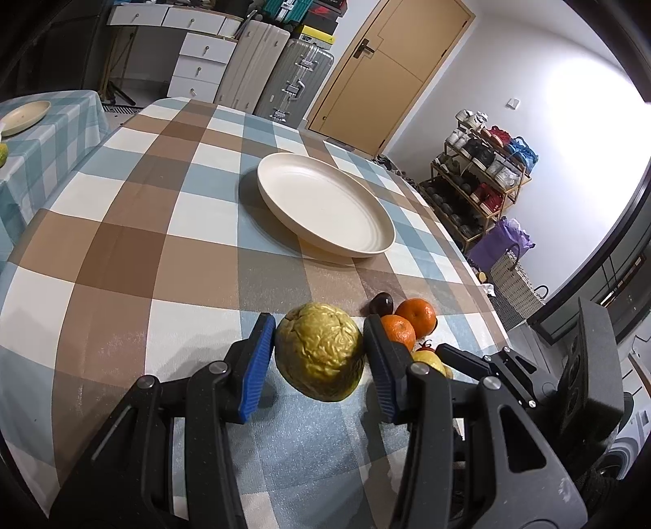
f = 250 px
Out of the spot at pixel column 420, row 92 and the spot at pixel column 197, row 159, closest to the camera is the spot at pixel column 197, row 159.
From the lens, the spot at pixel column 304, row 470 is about 0.128 metres away.
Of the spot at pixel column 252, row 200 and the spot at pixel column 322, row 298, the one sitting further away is the spot at pixel column 252, row 200.
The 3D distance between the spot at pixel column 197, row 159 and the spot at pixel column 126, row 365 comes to 0.294 metres.
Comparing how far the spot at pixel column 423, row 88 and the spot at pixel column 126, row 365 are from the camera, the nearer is the spot at pixel column 126, row 365.
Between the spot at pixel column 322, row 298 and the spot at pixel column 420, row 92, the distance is 3.351 metres.
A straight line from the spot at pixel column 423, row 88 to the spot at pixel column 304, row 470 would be 3.529 metres long.
